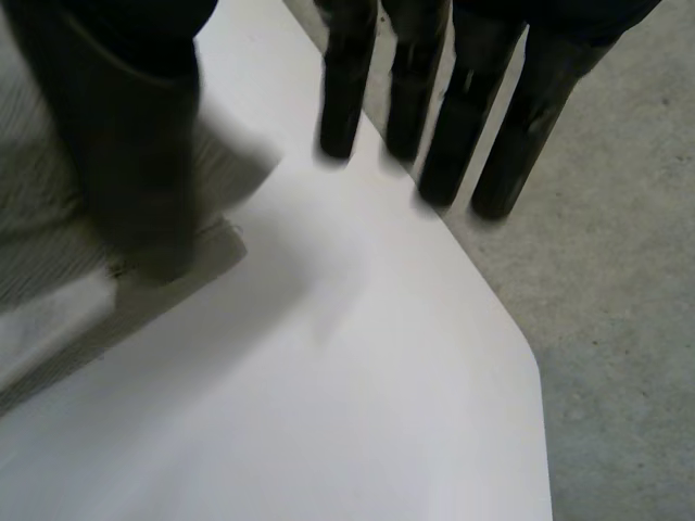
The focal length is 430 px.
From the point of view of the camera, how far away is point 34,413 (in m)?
0.123

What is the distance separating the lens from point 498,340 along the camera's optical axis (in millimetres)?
463

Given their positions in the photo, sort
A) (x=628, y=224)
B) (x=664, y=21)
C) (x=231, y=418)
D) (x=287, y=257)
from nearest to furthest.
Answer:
(x=231, y=418)
(x=287, y=257)
(x=664, y=21)
(x=628, y=224)

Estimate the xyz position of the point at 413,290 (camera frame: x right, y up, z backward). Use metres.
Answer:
(0.059, -0.028, -0.362)

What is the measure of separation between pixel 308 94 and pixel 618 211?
35.1 centimetres

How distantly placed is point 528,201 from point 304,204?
30.3cm

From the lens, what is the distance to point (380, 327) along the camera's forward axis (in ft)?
0.950

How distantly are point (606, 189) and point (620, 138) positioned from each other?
5.4 centimetres

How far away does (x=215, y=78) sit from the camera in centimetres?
30.2

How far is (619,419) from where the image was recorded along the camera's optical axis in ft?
1.798

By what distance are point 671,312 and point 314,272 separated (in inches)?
17.59

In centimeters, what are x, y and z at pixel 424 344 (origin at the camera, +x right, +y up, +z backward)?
(6.1, -6.7, -32.5)

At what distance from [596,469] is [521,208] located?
1.285ft

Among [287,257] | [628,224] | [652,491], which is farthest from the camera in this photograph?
[652,491]

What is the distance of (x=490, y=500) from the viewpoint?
285 millimetres

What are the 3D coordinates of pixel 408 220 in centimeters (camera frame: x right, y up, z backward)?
(6.7, 3.7, -44.2)

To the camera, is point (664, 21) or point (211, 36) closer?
point (211, 36)

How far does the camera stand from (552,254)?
19.73 inches

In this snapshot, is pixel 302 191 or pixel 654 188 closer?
pixel 302 191

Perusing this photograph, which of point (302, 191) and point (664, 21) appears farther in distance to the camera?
point (664, 21)

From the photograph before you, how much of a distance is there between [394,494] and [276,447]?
79 mm

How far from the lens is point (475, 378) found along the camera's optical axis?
0.366 m

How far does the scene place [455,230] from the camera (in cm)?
53.0
